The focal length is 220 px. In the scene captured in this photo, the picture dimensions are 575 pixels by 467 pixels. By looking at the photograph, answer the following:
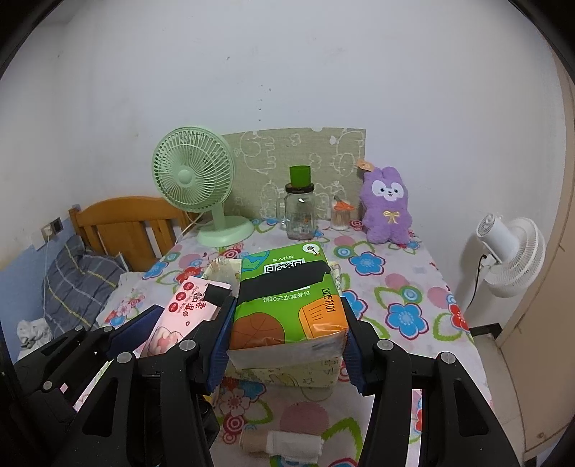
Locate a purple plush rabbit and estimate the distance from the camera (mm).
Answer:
[386,212], 510 mm

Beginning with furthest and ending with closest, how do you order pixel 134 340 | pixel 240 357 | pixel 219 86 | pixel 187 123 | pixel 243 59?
pixel 187 123 > pixel 219 86 > pixel 243 59 > pixel 134 340 > pixel 240 357

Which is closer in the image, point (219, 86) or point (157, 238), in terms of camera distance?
point (219, 86)

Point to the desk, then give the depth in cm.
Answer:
(413, 298), 35.7 cm

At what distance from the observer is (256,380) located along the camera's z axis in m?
0.245

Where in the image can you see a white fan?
[510, 252]

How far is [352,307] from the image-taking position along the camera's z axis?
361 mm

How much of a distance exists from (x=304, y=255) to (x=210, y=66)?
695 mm

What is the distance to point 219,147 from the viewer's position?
1.395 feet

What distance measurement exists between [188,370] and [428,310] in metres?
0.398

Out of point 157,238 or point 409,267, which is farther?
point 157,238

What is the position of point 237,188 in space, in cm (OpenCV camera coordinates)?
(-15.6, -18.6, 68.3)

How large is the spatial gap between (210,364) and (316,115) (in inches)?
24.68

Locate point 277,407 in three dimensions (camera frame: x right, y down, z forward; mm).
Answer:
(-10, 199, 220)

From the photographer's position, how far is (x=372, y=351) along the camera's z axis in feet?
0.233

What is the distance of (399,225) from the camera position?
505mm

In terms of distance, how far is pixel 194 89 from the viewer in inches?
20.47

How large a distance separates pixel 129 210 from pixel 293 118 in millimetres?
735

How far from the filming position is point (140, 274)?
61.1 centimetres

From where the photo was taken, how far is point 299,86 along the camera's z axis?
0.494 m
